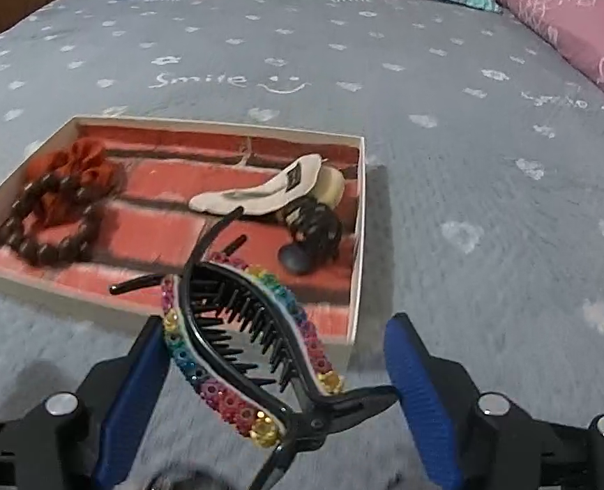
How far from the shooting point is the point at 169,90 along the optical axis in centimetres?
56.7

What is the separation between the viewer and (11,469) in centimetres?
5.6

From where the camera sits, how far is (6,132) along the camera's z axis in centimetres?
47.5

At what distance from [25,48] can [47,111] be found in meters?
0.472

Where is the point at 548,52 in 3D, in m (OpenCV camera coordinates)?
(0.625, -0.460, 0.865)

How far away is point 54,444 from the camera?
0.058 meters

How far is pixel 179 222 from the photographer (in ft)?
1.156

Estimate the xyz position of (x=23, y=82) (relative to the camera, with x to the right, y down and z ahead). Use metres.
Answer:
(-0.504, -0.286, 0.619)

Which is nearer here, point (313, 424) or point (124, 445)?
point (124, 445)

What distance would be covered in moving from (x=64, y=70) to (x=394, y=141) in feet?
1.979

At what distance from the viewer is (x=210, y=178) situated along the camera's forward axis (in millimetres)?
400

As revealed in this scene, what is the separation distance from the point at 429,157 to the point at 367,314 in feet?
0.754

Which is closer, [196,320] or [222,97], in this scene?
[196,320]

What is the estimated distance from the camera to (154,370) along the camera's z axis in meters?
0.096

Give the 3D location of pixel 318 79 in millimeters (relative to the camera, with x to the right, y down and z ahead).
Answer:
(26, -245, 608)

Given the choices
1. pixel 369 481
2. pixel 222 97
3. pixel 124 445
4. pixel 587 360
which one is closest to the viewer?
pixel 124 445

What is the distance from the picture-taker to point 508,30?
98.5cm

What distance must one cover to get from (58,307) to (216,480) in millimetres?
164

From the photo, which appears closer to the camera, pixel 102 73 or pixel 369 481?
pixel 369 481

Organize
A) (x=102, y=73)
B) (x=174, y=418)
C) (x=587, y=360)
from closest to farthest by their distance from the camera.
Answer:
(x=174, y=418), (x=587, y=360), (x=102, y=73)

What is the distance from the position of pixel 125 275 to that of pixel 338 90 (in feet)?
1.344

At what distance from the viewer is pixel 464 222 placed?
364 millimetres

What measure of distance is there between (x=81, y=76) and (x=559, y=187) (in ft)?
2.411
